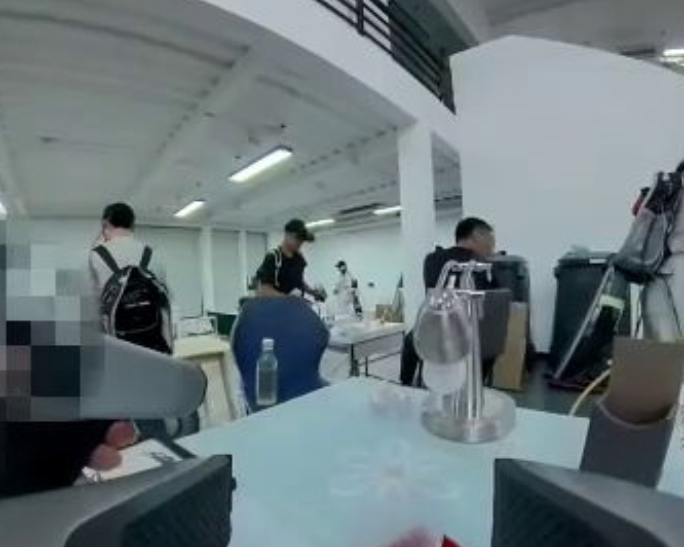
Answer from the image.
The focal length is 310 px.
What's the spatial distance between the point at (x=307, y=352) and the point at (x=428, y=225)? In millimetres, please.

It's about 1849mm.

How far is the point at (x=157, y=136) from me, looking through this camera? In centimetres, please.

310.4cm from the camera.

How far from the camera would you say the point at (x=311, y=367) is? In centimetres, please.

Somewhere near 127.8cm.

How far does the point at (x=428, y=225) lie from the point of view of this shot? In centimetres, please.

Roughly 268.7cm from the viewpoint.

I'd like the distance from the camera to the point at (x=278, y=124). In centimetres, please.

I'd say 313.2cm.

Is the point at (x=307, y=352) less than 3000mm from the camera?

yes

